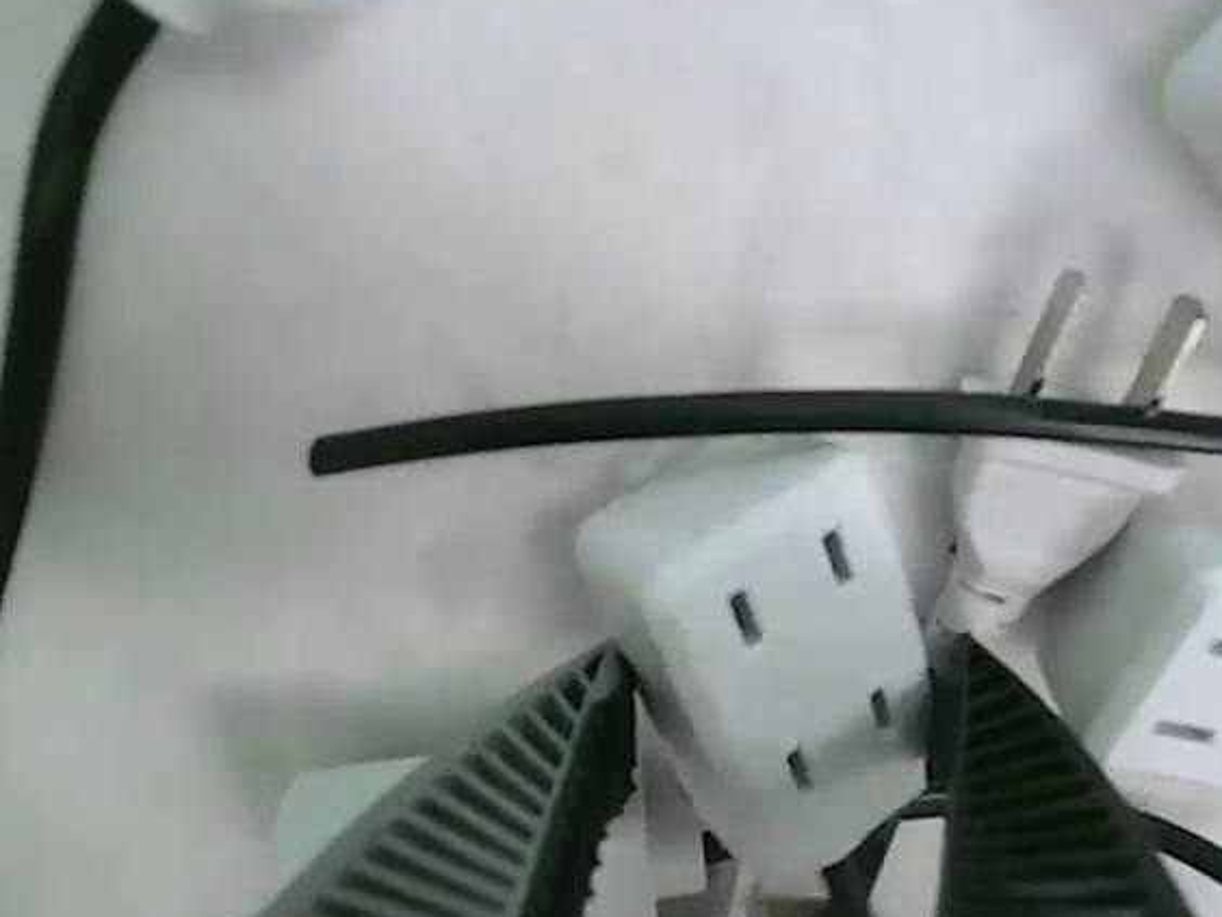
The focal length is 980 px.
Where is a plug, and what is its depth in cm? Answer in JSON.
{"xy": [748, 586], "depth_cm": 10.7}
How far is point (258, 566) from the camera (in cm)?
12.8
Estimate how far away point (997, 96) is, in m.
0.101
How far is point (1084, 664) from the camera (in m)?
0.121
